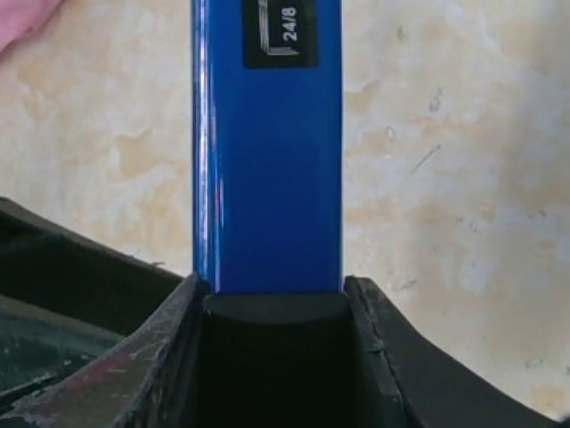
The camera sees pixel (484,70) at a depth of 29 centimetres.
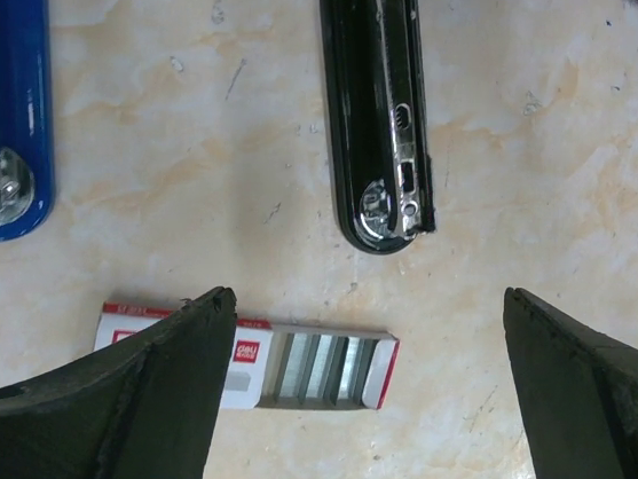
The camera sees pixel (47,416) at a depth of 7 centimetres.
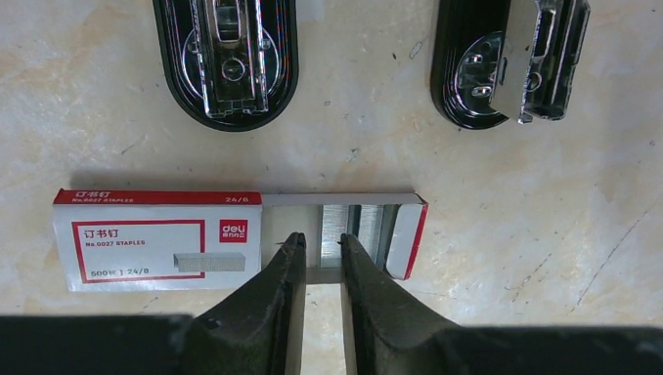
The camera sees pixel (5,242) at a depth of 15 centimetres.
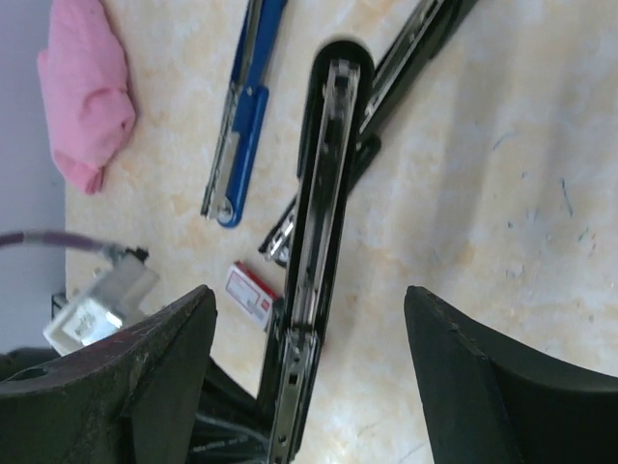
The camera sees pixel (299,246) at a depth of 20 centimetres.
